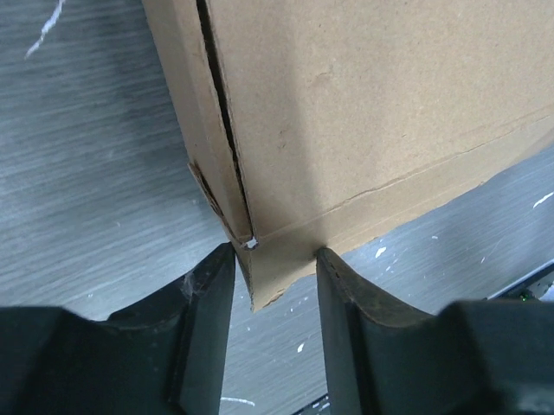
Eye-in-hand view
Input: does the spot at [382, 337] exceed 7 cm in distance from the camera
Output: No.
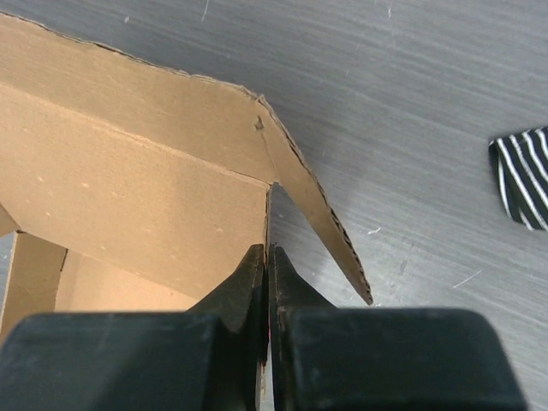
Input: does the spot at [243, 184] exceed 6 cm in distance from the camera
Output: Yes.
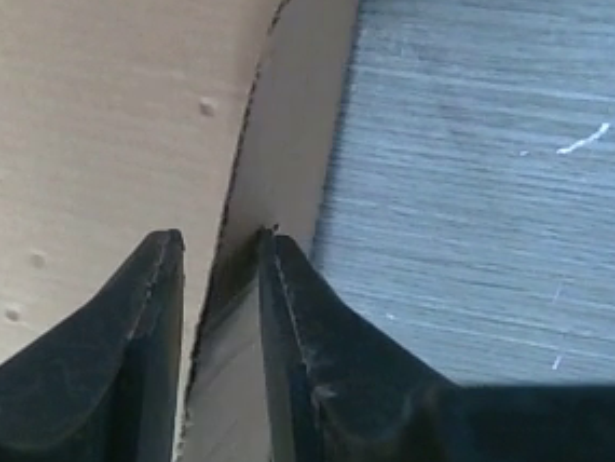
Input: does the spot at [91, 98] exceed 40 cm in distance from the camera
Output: No.
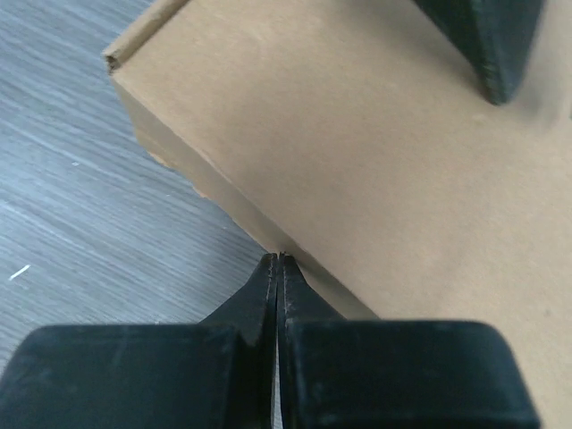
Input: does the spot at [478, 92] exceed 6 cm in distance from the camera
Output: Yes.
